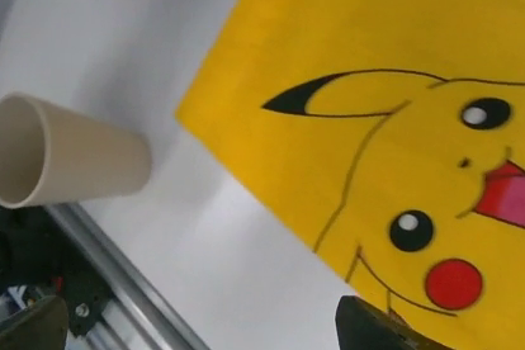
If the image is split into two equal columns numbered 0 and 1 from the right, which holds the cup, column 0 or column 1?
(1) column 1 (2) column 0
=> (1) column 1
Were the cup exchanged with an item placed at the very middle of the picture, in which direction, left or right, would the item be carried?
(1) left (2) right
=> (1) left
